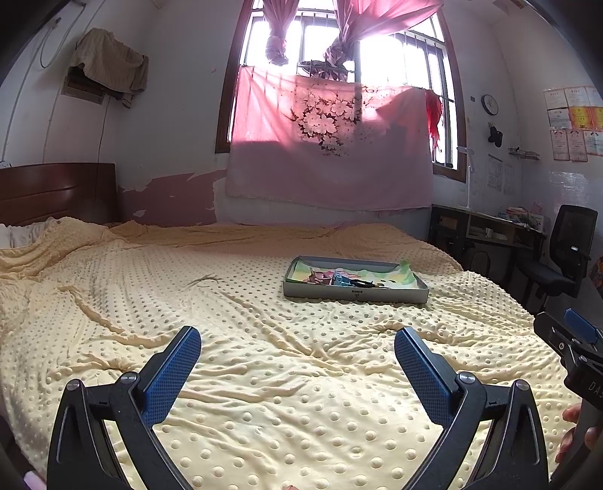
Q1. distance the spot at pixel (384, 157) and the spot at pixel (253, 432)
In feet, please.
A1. 5.0ft

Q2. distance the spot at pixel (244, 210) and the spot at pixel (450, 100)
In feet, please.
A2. 6.0ft

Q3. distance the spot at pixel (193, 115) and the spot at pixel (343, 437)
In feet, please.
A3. 5.7ft

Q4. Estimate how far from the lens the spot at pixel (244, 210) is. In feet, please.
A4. 4.7ft

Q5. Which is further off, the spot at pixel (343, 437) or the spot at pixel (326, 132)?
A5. the spot at pixel (326, 132)

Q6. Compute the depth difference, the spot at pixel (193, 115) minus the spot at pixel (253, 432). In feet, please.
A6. 3.4ft

